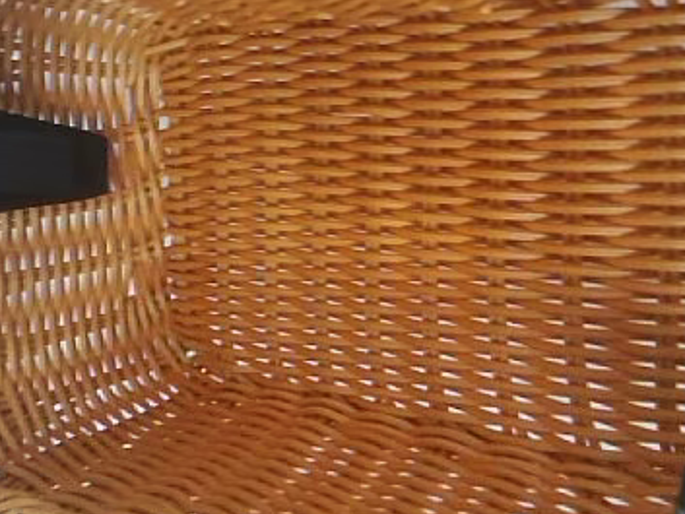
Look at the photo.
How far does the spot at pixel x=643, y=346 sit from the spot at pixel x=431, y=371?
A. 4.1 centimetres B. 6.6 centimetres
B
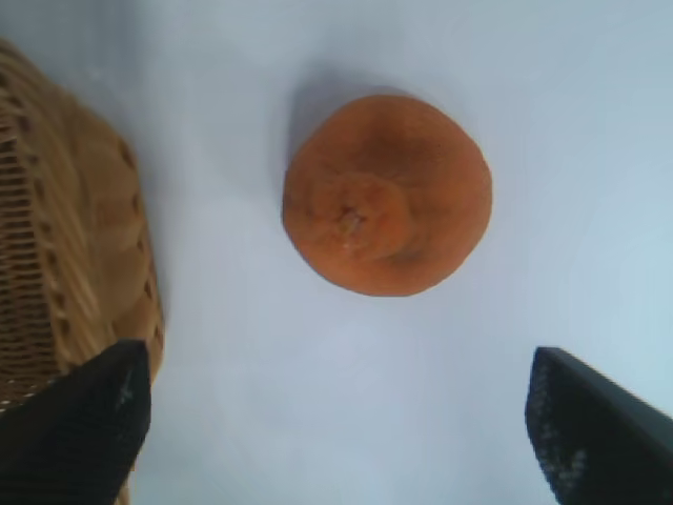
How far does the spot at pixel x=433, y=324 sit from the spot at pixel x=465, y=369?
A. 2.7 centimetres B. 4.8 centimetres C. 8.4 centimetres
A
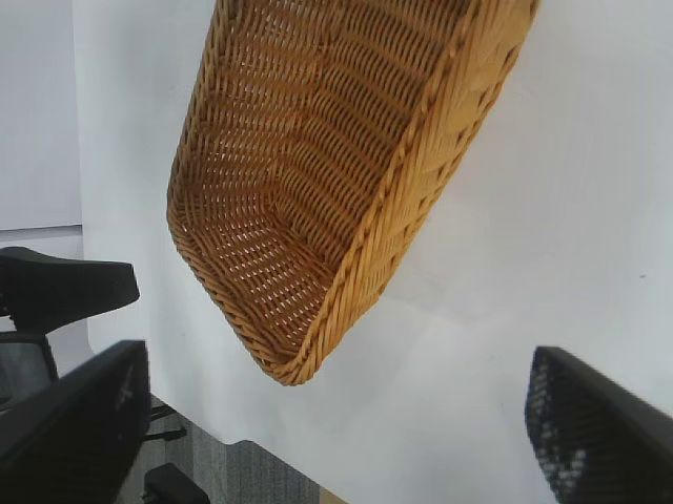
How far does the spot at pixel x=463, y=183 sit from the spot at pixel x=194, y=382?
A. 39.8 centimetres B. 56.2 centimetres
A
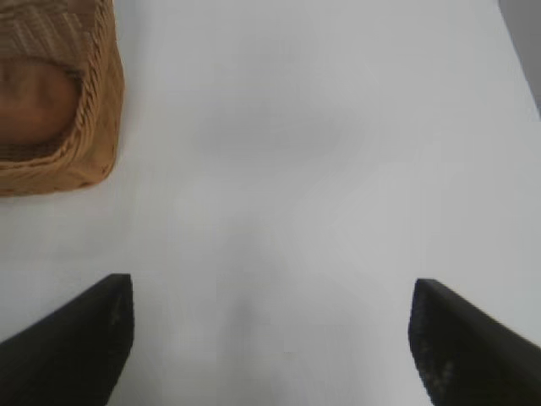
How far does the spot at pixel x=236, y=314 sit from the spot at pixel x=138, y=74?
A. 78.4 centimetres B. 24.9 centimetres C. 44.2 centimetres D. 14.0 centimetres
B
